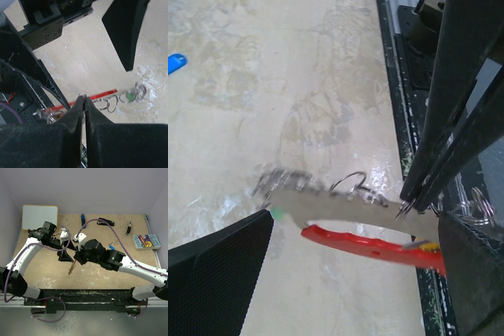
**Question:** How far should you strafe to line up with the small blue-tagged silver key at column 168, row 65? In cm, please. Answer in JSON. Count left as positive.
**Answer:** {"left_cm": 27}

**Question:** Robot self-check: advance 57 cm in gripper direction; still short of the small blue-tagged silver key at column 168, row 65? Answer in JSON.
**Answer:** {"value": false}

